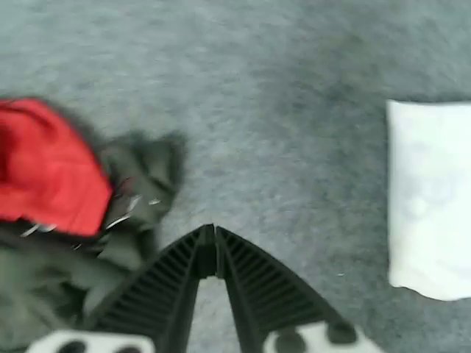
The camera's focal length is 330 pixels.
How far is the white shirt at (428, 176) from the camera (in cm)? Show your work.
Real span ≈ 15.2 cm
Opposite edges: (428, 104), (428, 297)
Apparent span = 297 - 104 = 193 px
Depth = focal length · real span / apparent span = 330 · 15.2 / 193 = 26.0 cm
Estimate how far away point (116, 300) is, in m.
0.089
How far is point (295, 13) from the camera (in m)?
0.266
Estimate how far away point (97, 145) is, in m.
0.276
